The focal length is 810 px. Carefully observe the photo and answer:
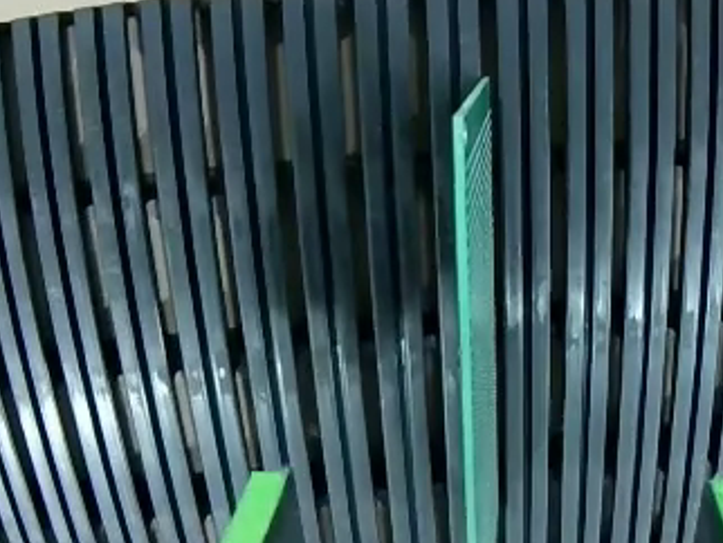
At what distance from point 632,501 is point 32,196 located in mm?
178

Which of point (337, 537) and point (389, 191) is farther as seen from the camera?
point (337, 537)

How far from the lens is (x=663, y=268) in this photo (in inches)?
7.55

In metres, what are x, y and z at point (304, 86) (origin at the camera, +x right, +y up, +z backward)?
(-0.013, 0.041, -0.174)

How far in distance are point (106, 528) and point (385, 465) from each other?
80mm

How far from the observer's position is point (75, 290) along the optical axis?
18.7 cm

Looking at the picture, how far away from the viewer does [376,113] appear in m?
0.178

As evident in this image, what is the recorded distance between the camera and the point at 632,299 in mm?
194

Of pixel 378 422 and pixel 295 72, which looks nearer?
pixel 295 72

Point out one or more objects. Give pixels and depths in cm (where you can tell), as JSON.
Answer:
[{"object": "rack", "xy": [104, 277], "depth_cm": 18.6}, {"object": "thin green board", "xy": [474, 299]}]

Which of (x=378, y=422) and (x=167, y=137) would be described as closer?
(x=167, y=137)

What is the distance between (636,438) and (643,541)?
0.120 ft

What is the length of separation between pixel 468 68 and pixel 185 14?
0.065 m

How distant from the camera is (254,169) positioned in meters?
0.180

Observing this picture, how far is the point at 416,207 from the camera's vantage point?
18.5 centimetres

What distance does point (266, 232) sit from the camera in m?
0.185

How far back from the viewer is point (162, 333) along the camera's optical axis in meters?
0.194

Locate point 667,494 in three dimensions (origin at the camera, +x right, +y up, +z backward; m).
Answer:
(0.087, -0.065, -0.213)
